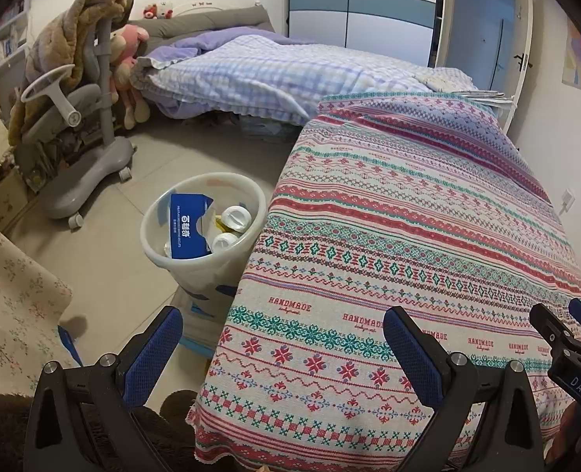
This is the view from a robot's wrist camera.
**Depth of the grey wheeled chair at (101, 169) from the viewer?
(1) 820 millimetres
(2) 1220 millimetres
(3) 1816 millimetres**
(1) 820 millimetres

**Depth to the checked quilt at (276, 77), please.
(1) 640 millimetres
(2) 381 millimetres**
(1) 640 millimetres

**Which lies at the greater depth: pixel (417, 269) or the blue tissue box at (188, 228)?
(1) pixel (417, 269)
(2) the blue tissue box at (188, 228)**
(2) the blue tissue box at (188, 228)

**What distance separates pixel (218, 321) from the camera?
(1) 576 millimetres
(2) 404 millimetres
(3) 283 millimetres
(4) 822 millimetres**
(2) 404 millimetres

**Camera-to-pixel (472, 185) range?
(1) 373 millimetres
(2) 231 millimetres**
(1) 373 millimetres

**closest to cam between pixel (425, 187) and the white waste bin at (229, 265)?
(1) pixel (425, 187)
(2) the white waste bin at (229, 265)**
(2) the white waste bin at (229, 265)

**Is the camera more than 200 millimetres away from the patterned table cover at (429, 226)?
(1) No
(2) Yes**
(2) Yes

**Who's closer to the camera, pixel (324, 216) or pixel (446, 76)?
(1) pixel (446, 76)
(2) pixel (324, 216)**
(2) pixel (324, 216)

